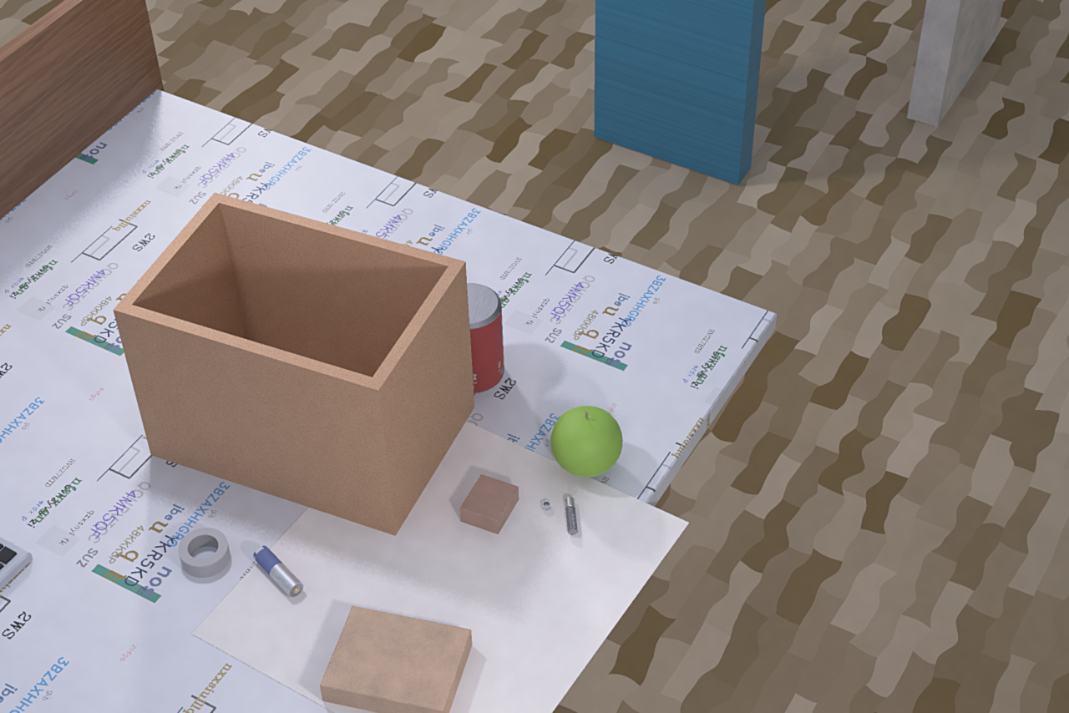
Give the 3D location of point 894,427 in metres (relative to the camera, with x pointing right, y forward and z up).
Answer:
(0.596, 2.858, -0.118)

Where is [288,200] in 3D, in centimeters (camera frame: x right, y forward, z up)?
(-31.4, 220.2, 19.9)

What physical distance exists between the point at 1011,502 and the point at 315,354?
4.239ft

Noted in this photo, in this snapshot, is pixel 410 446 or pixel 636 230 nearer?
pixel 410 446

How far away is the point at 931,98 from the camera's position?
11.114 feet

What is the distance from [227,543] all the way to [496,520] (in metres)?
0.279

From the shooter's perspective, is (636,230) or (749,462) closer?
(749,462)

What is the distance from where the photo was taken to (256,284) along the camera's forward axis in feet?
6.315

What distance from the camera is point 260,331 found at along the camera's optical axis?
6.499ft

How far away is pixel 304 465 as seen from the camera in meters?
1.789

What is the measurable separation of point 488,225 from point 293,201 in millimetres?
256

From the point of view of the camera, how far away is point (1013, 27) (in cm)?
366.7

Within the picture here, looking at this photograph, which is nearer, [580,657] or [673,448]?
[580,657]

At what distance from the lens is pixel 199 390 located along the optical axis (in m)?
1.774

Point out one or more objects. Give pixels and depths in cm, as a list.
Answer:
- battery (278, 571): 175.6 cm

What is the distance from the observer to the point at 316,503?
1.828 meters

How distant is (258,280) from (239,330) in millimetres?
89

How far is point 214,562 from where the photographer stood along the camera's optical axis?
1765 millimetres
